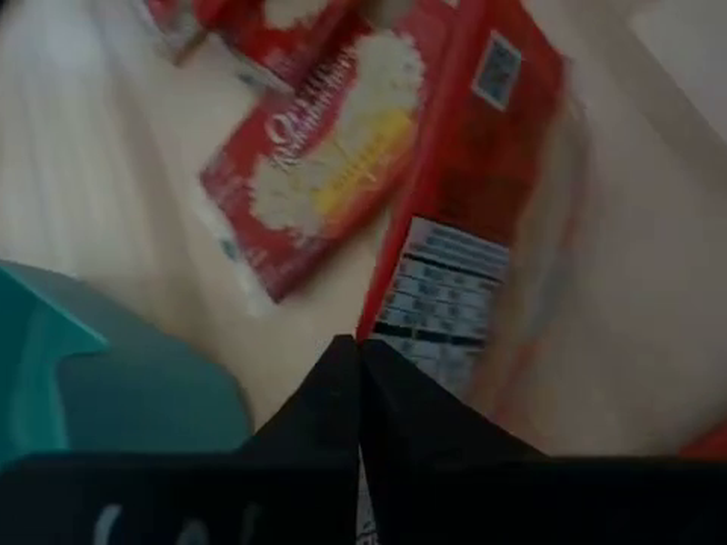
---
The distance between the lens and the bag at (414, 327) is 0.126m.
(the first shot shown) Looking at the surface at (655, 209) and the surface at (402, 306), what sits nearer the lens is the surface at (402, 306).
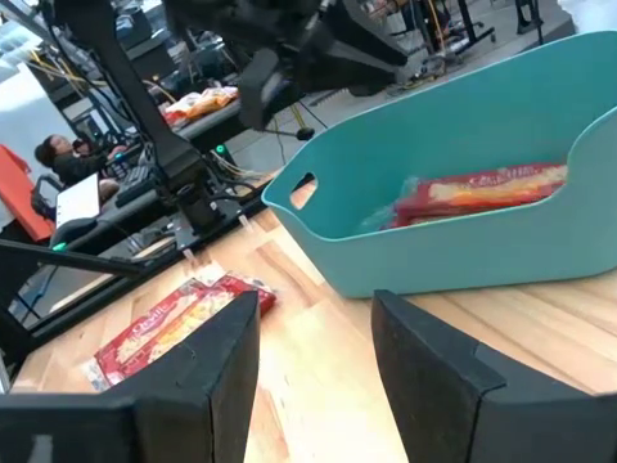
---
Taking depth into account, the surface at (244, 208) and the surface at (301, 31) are 0.439m apart.
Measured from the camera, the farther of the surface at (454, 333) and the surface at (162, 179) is the surface at (162, 179).
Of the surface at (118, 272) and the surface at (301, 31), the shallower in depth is the surface at (301, 31).
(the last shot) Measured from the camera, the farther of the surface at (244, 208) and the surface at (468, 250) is the surface at (244, 208).
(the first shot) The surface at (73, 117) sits 0.378m from the camera.
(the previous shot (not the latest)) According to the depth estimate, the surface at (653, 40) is 0.192m from the camera.
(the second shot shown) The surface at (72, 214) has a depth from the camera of 1.063m.
